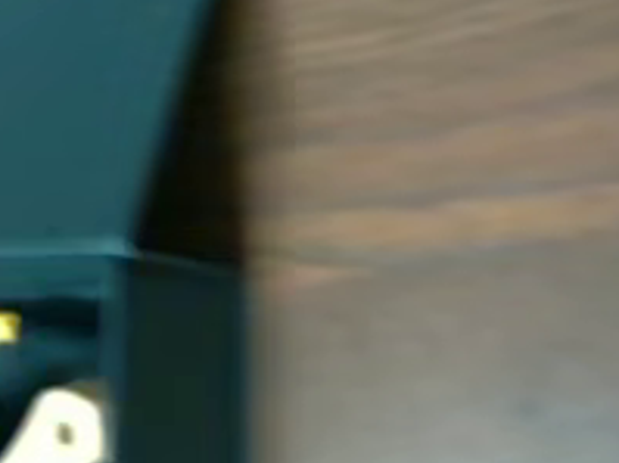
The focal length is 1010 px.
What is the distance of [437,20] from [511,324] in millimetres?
112

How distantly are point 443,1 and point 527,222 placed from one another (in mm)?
86

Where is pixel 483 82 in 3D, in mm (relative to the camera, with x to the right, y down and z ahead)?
(62, -52, 353)

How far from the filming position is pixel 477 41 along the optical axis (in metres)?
0.356

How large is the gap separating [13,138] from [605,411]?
0.706ft

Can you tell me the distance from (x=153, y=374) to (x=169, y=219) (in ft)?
0.292

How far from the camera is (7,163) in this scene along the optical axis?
348 mm

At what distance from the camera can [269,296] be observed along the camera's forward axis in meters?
0.378

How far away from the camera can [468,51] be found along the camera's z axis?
35.7cm

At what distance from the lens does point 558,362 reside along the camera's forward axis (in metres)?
0.331

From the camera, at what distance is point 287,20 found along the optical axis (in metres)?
0.387

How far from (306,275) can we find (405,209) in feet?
0.145

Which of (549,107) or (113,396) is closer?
(113,396)

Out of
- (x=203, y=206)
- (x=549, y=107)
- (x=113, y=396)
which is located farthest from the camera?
(x=203, y=206)

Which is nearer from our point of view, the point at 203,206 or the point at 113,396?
the point at 113,396

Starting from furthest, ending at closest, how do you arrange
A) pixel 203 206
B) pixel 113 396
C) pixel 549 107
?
pixel 203 206 > pixel 549 107 > pixel 113 396

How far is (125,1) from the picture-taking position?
376mm

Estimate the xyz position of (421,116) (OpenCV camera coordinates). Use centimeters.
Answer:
(4.1, -4.1, 36.1)

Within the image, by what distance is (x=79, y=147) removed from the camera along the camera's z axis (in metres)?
0.342

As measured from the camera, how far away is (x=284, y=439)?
1.212 ft

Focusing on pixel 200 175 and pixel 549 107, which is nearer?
pixel 549 107

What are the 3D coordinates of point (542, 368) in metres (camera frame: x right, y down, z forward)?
(0.079, 0.046, 0.334)

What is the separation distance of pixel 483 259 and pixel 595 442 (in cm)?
7.3
